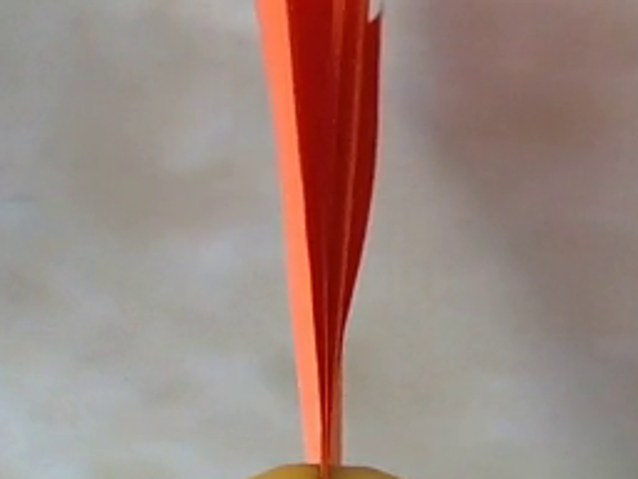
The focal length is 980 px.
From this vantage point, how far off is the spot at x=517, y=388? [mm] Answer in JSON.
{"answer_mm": 186}
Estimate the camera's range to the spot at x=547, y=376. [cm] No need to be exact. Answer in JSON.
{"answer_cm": 18}
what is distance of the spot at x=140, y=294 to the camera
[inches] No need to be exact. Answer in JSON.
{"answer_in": 9}
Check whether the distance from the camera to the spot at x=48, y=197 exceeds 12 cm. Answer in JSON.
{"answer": true}
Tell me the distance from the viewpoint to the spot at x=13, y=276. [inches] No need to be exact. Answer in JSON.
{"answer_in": 10}
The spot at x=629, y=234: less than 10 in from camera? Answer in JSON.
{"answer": true}
